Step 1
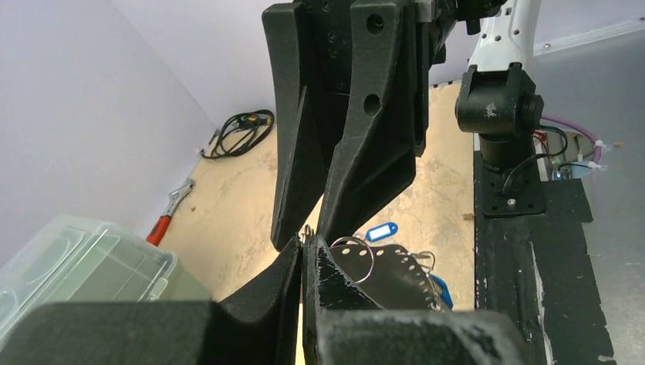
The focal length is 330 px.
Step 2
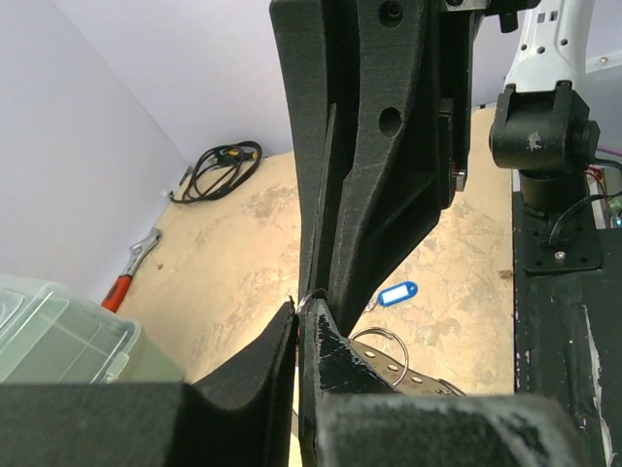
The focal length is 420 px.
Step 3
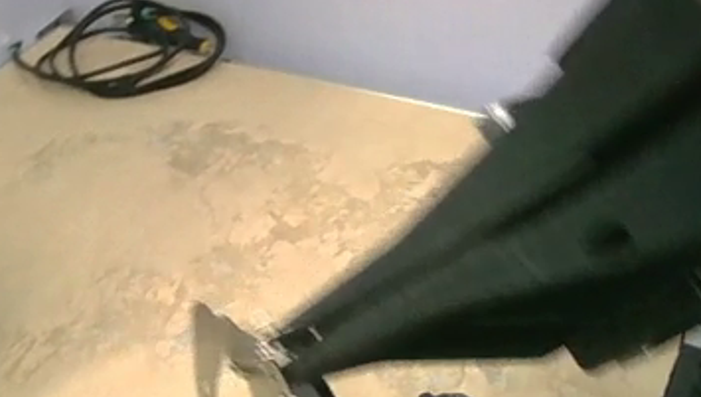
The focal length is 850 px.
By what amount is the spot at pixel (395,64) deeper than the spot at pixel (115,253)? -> 22.3 cm
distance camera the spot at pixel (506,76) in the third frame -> 81.3 cm
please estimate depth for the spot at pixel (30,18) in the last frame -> 95.9 cm
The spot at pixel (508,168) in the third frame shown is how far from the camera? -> 18.9 cm
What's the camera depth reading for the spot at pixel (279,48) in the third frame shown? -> 91.2 cm
